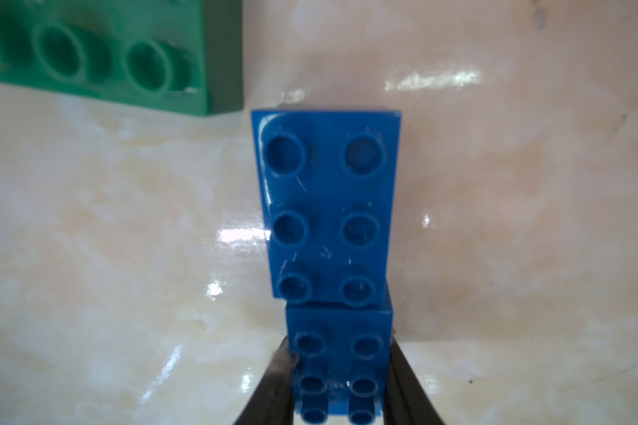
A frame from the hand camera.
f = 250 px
In the eye-in-hand camera, how far vertically is the green brick from the gripper's approach line?
1. 3.7in up 2. 3.7in down
1. 3.7in up
Estimate how far the green brick sits to the left or right of the gripper tips.
1. 1.4in left 2. 1.4in right
1. 1.4in left
